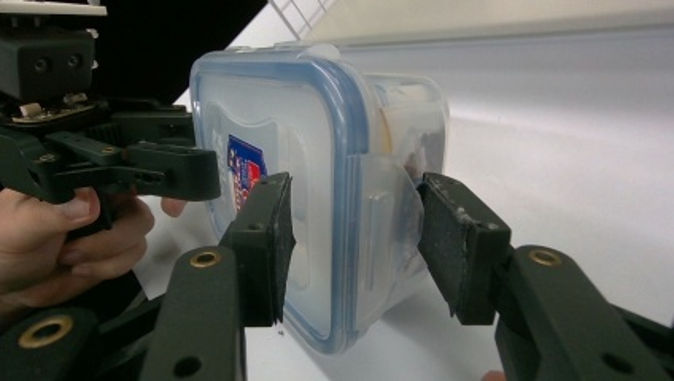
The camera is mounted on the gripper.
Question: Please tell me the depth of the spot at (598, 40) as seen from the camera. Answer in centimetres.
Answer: 17.5 centimetres

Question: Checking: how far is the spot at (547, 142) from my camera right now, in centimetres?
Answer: 16.0 centimetres

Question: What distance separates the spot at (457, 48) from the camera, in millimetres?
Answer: 234 millimetres

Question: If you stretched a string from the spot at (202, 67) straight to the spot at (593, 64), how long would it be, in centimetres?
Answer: 19.2 centimetres

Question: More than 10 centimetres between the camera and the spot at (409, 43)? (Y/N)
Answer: Y

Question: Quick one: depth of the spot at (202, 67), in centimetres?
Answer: 16.7 centimetres

